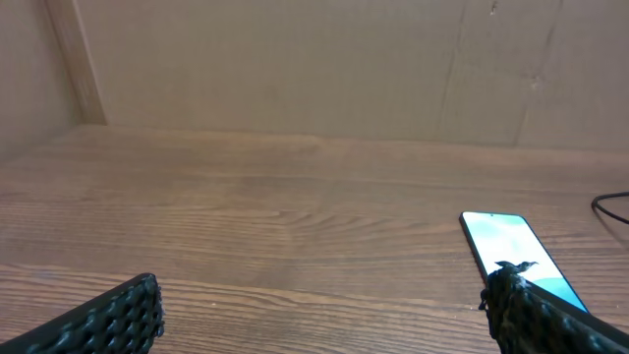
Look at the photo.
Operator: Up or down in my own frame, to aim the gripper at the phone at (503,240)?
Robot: It's down in the gripper's frame.
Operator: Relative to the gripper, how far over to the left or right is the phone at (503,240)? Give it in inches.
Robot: Probably 8 in to the right.
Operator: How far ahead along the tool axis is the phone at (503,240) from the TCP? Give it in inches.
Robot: 9 in more.
